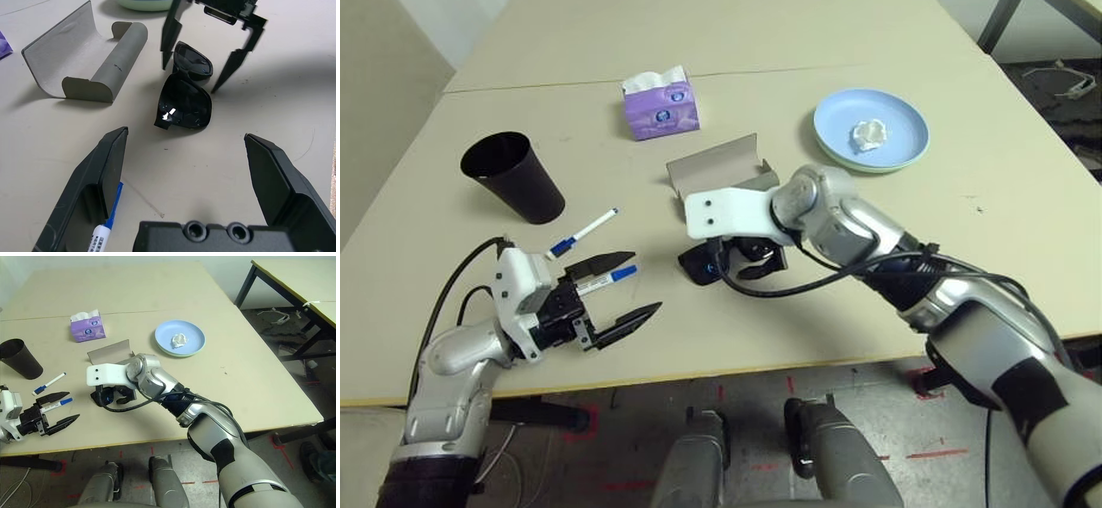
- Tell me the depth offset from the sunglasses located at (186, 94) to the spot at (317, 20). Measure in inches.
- About 5.9 inches
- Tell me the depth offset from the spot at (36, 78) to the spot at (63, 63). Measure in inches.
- About 1.5 inches
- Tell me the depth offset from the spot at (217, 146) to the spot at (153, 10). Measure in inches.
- About 8.4 inches
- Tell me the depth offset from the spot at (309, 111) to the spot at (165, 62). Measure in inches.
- About 1.4 inches
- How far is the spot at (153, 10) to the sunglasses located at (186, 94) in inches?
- About 10.7 inches
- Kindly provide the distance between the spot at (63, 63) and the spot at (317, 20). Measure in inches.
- About 16.5 inches
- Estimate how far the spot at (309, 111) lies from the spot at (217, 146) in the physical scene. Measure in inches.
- About 4.3 inches
